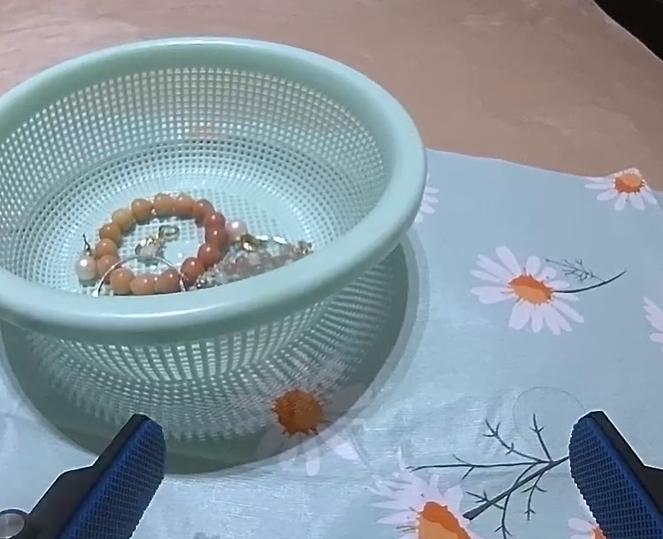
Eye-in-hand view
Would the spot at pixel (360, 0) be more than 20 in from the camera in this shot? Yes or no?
yes
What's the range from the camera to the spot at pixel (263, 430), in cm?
roughly 18.7 cm
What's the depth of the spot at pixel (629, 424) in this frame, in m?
roughly 0.191 m
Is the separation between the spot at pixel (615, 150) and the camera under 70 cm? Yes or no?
yes
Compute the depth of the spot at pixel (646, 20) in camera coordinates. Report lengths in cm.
roughly 117.4 cm
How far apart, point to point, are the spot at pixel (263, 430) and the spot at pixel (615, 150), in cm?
roughly 37.4 cm
